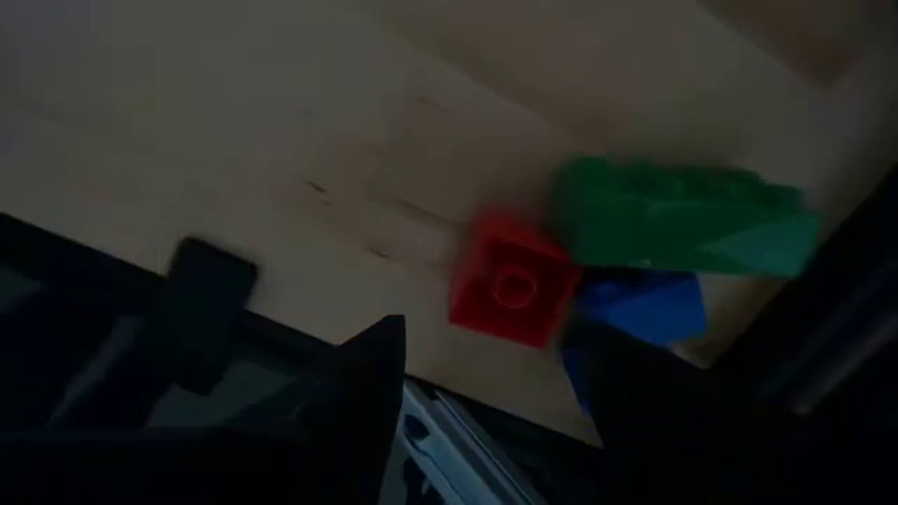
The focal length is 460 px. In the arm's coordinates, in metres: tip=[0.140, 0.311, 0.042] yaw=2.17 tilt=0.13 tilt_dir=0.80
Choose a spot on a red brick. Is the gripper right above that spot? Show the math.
Red brick: at (512, 286)
Where the gripper would land: (488, 280)
Offset right in the image ≈ 0.007 m
Offset up in the image ≈ -0.004 m
Image right, in the arm's axes = (cos(yaw), sin(yaw)) = (cos(2.17), sin(2.17)) = (-0.564, 0.826)
Image up, in the arm's axes = (-sin(yaw), cos(yaw)) = (-0.826, -0.564)
Move = offset right × image right + offset up × image up = 0.007 × (-0.564, 0.826) + (-0.004) × (-0.826, -0.564) = (-0.001, 0.008) m
New position = tip + move = (0.140, 0.311) + (-0.001, 0.008) = (0.139, 0.319) m
Length of the move = √((-0.001)² + 0.008²) = 0.008 m
Lined up (within 0.02 m)? 0.008 < 0.02, so yes
